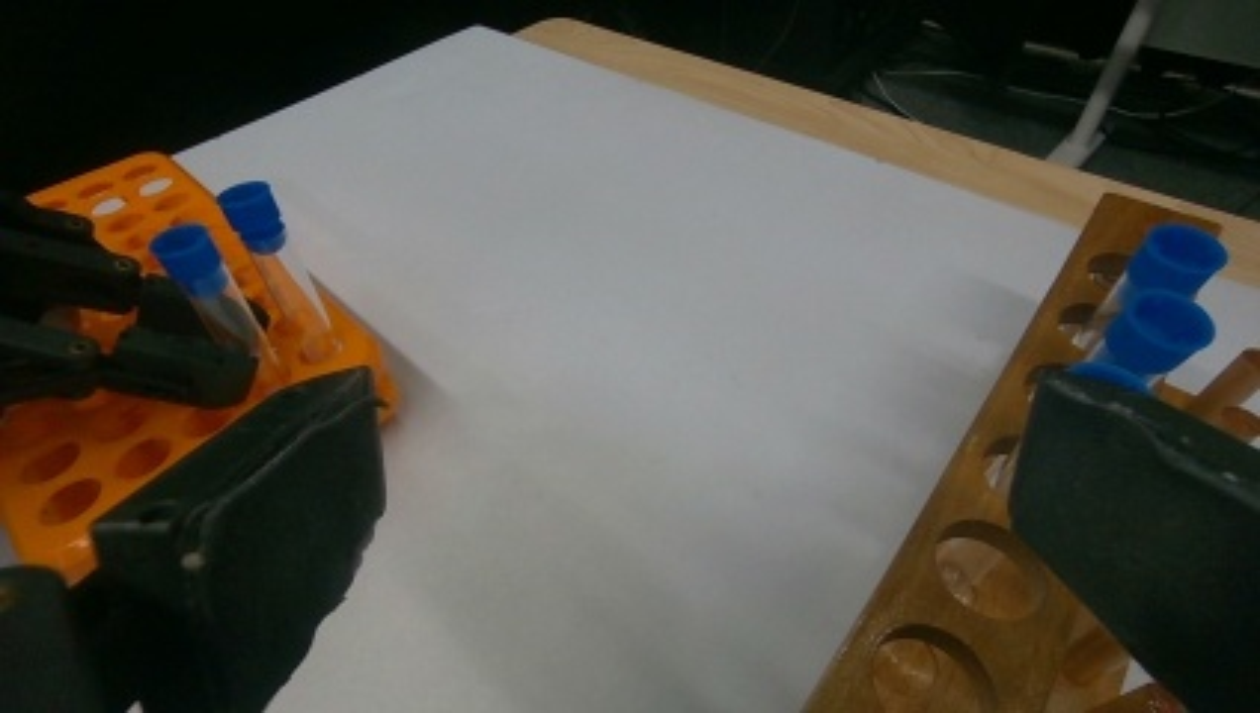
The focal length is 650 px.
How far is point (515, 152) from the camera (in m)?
0.436
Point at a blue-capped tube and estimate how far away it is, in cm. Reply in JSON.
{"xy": [248, 200], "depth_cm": 20.1}
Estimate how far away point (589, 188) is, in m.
0.401
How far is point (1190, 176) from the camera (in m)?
1.425
